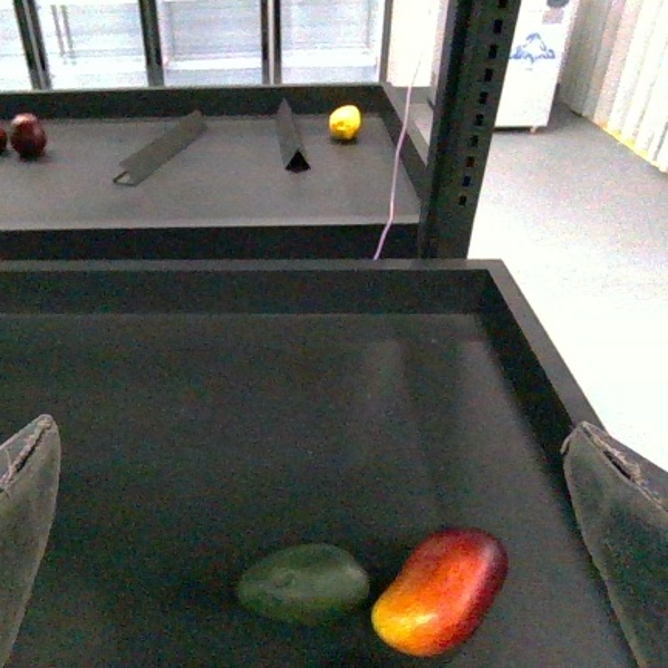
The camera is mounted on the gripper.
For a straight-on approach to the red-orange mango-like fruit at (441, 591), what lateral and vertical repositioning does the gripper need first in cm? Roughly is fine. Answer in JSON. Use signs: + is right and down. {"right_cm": 12, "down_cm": 33}
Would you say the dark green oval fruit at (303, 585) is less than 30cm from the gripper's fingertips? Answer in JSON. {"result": false}
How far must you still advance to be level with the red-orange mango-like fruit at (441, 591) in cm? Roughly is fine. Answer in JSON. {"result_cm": 20}
